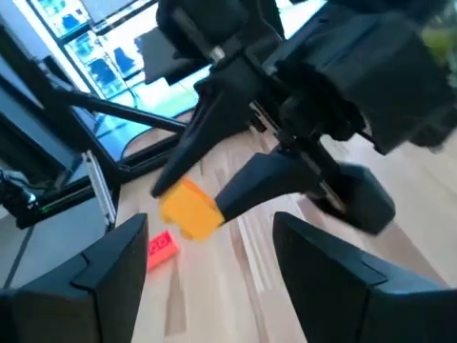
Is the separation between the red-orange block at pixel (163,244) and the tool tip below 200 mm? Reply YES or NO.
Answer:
NO
